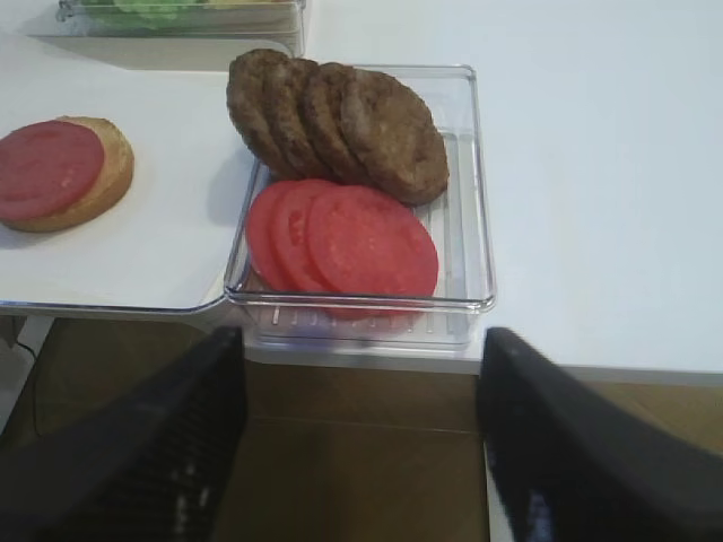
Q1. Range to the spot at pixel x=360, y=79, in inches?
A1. 13.1

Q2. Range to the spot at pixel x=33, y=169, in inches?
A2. 13.8

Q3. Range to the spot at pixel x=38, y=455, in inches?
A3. 2.6

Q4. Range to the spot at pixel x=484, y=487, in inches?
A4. 41.7

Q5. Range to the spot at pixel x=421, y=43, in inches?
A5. 18.6

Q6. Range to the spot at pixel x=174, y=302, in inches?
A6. 12.5

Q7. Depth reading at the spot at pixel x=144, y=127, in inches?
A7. 16.1

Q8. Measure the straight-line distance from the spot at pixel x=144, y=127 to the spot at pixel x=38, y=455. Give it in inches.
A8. 15.0

